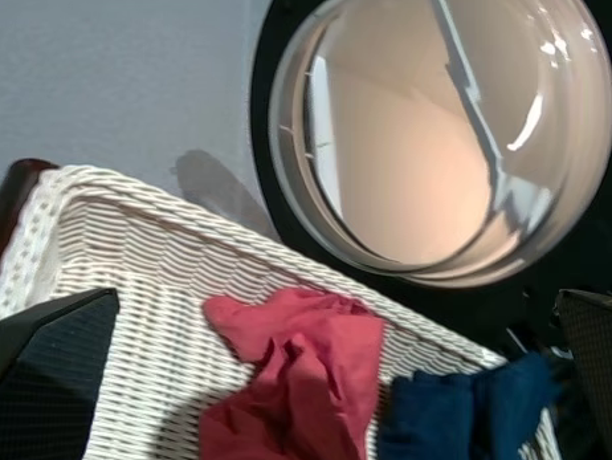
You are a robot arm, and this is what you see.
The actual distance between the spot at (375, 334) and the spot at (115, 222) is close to 17.0 cm.
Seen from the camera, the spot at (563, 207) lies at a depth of 38.4 cm.
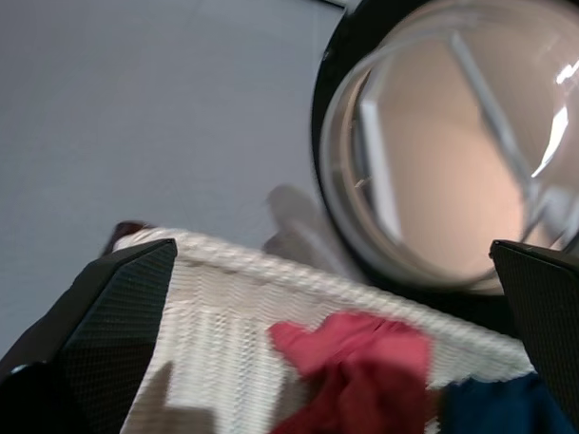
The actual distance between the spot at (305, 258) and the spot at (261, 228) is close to 10.9 cm.
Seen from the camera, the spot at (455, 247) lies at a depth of 34.8 cm.
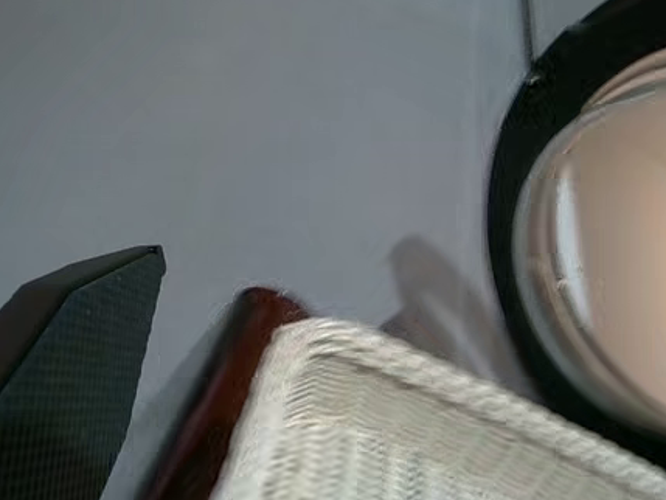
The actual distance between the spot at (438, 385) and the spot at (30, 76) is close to 79.0 cm.
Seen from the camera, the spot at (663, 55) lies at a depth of 39.1 cm.
